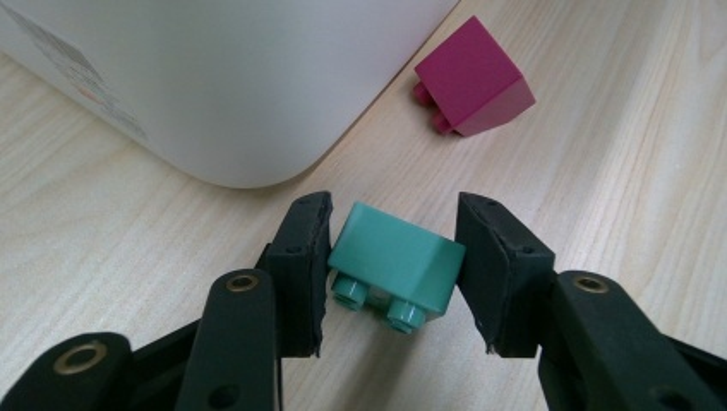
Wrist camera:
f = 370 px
Question: Give the true size of the magenta brick along its longest axis.
a) 77 mm
b) 295 mm
c) 151 mm
d) 39 mm
Answer: d)

Question: What depth does the camera see the magenta brick at?
a) 134 mm
b) 68 mm
c) 35 mm
Answer: a)

